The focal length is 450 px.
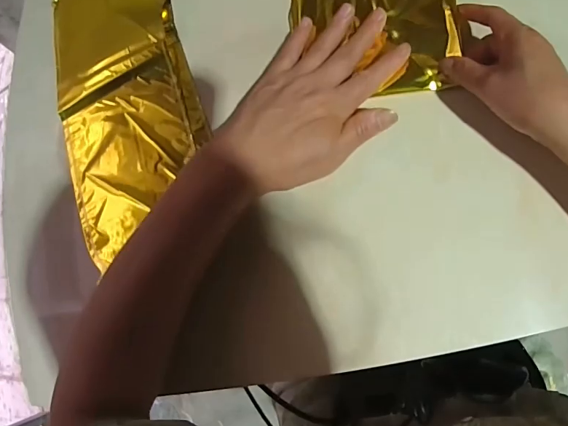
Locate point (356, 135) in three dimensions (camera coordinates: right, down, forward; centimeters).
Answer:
(5.1, -5.7, 31.9)

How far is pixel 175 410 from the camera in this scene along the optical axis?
117.3 cm

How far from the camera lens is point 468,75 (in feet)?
0.97

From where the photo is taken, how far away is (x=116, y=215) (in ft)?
1.20

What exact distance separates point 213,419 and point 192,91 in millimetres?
1021

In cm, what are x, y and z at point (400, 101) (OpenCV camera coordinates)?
(8.9, -9.0, 34.1)

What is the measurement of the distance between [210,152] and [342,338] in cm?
16.3

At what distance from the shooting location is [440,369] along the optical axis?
369 mm

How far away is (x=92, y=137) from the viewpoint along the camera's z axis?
0.39 metres

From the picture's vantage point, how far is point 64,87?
0.39 metres

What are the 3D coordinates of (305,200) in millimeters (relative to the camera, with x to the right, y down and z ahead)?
(16, -9, 338)

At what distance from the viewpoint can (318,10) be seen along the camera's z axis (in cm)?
35.6

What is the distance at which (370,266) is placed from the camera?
32.5cm

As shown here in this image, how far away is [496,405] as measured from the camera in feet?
1.07
